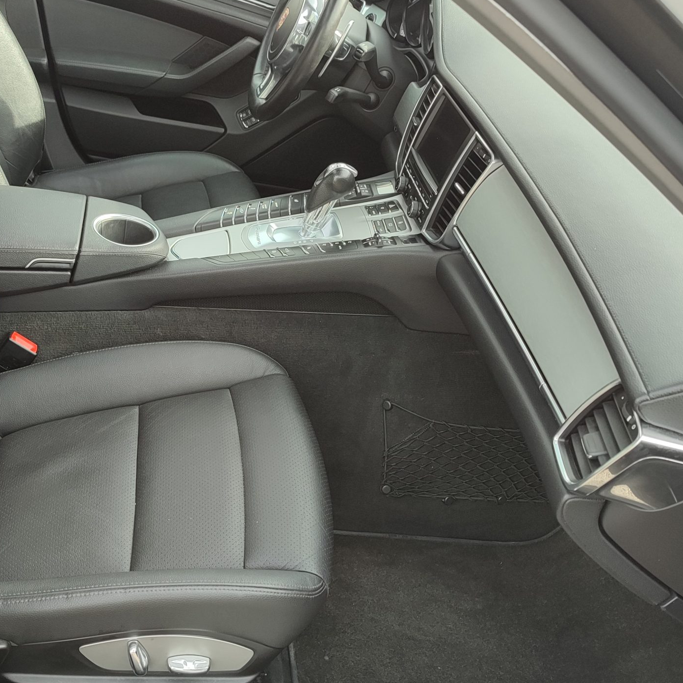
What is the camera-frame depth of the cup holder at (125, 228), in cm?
137.5
